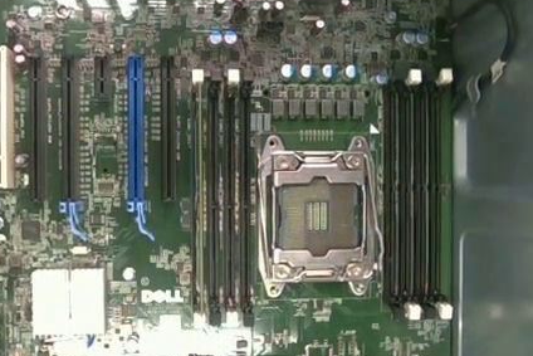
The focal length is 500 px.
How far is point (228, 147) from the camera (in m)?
0.32
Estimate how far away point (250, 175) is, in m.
0.32
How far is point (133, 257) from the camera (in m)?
0.32
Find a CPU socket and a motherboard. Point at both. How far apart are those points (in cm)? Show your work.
CPU socket: at (317, 223), depth: about 32.1 cm
Motherboard: at (209, 170), depth: about 31.9 cm
Gap in the image plane: about 7.8 cm
Depth gap = 32.1 - 31.9 = 0.2 cm
Straight-line distance = sqrt(gap in the image plane^2 + depth gap^2) = sqrt(7.8^2 + 0.2^2) = 7.8 cm
